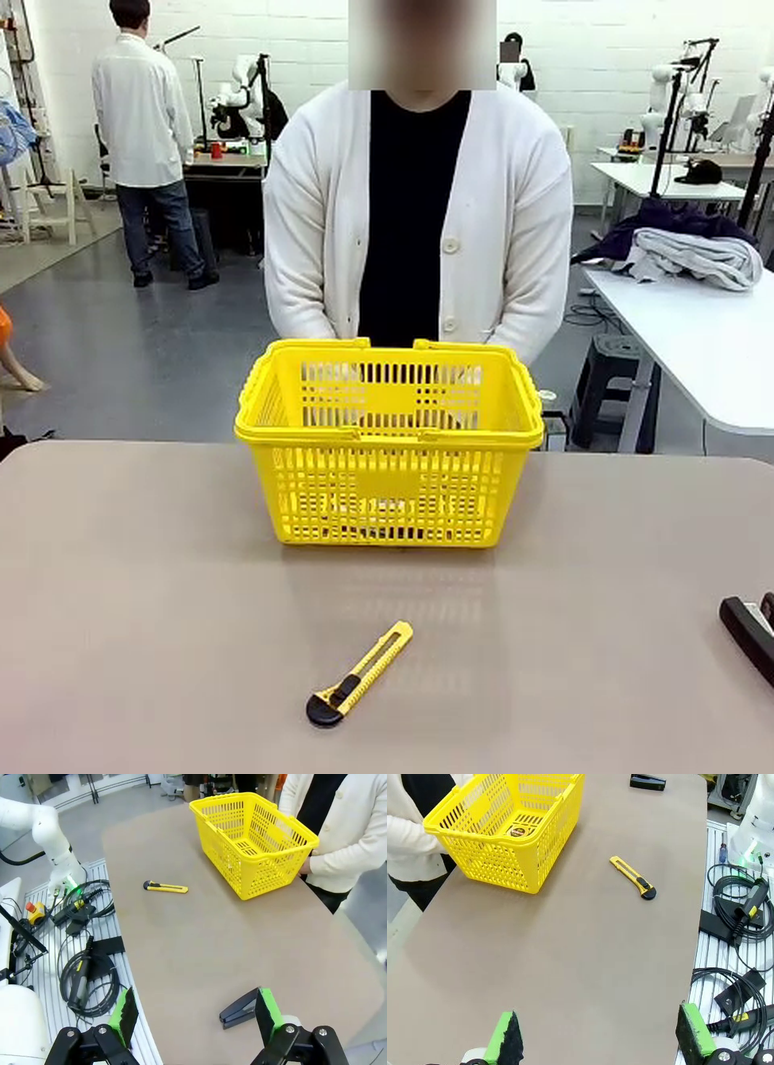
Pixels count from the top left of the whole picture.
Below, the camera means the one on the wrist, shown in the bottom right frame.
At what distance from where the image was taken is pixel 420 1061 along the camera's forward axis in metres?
0.427

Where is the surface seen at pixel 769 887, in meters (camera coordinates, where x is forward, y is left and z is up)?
(0.806, -0.626, 0.108)

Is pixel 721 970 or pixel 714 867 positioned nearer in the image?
pixel 721 970

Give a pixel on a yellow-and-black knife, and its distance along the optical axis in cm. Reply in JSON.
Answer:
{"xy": [632, 876], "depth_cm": 63.3}

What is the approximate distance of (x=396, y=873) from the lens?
2.315ft

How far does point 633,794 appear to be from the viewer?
83.5 cm

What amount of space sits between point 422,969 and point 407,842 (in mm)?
299

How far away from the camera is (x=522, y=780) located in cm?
71.0

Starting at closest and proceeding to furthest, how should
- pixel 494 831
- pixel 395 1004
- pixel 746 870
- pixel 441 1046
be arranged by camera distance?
pixel 441 1046
pixel 395 1004
pixel 494 831
pixel 746 870

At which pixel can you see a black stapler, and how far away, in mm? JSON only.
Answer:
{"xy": [648, 781], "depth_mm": 840}

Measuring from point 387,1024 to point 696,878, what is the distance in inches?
29.80

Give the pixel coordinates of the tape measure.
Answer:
[519, 831]

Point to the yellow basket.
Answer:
(470, 832)

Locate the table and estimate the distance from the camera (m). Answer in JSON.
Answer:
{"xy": [575, 970], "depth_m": 0.524}

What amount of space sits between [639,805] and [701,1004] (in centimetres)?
58.5

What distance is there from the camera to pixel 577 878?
64.5 centimetres

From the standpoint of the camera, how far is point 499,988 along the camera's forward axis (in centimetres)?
50.7

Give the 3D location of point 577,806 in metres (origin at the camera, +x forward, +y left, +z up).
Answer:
(0.680, 0.007, 0.282)

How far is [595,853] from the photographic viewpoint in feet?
2.254

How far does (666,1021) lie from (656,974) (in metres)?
0.091

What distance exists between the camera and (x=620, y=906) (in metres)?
0.601

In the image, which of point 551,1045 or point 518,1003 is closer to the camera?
point 551,1045
